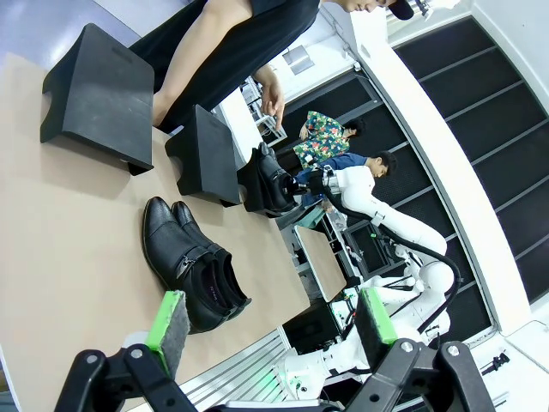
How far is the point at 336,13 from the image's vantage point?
13.570ft

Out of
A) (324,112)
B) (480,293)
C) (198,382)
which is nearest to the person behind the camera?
(198,382)

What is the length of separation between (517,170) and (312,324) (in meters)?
4.293

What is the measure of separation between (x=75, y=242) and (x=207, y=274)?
233mm

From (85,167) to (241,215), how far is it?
0.634m

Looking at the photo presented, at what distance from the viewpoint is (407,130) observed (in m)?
4.793

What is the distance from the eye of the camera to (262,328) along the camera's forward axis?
799 mm

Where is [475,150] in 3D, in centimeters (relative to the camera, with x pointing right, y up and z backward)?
(321.9, 96.0, -418.6)

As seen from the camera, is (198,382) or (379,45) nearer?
(198,382)

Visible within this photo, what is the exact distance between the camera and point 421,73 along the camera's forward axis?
4.633 m

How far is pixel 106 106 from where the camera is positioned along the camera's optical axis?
1.515 ft

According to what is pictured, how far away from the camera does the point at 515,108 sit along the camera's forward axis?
394.1cm

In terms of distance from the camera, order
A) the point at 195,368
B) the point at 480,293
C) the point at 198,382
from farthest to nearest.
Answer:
the point at 480,293, the point at 198,382, the point at 195,368

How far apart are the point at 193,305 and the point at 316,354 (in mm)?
741

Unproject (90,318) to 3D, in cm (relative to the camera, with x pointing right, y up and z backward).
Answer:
(-24.7, -14.5, -35.1)

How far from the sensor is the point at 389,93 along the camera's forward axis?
4818 mm

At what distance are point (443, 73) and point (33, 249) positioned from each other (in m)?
5.823

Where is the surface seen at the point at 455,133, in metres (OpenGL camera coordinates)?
(2.936, 1.248, -4.332)

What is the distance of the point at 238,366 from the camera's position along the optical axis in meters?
0.829

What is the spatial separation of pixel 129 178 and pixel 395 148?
16.731 ft

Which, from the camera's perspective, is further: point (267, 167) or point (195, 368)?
point (267, 167)

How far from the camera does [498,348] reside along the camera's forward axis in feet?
10.899
